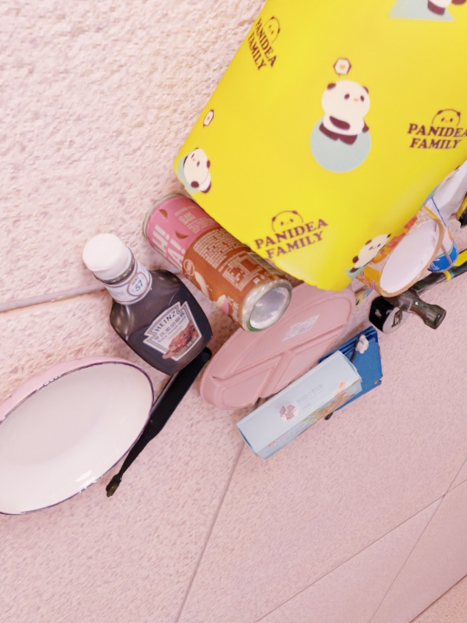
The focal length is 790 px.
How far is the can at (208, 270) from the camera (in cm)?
69.9
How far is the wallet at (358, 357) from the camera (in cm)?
118.9
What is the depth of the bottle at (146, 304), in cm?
75.2
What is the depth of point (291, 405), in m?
1.049
